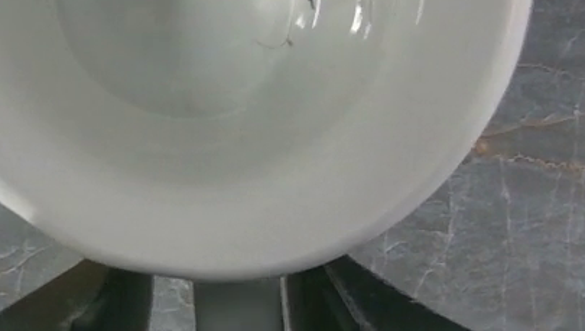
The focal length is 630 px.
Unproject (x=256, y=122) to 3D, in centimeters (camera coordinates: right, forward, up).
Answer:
(-0.7, 12.3, 0.9)

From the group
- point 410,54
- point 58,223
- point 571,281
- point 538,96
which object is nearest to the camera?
point 58,223

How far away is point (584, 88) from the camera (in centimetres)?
20.7

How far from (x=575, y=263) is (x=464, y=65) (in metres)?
0.151

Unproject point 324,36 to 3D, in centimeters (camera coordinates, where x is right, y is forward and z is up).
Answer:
(0.6, 12.5, 2.5)

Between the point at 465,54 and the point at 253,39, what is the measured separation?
48 mm

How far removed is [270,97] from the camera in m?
0.127

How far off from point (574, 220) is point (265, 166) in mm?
146

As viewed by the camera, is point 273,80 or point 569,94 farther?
point 569,94

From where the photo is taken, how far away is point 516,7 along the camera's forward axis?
0.092 m

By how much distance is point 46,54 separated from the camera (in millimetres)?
108

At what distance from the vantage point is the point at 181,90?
12.7cm

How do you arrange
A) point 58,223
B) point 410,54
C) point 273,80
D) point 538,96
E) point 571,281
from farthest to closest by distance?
point 571,281 > point 538,96 > point 273,80 > point 410,54 > point 58,223

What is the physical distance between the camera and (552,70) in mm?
203

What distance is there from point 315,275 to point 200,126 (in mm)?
39

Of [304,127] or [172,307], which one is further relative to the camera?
[172,307]

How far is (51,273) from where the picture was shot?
0.183m

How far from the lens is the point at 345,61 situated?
120mm

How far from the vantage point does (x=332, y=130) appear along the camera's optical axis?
0.113 meters

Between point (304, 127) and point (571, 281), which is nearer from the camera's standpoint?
point (304, 127)

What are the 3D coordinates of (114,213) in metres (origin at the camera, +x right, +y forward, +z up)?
(-0.027, 0.092, -0.007)
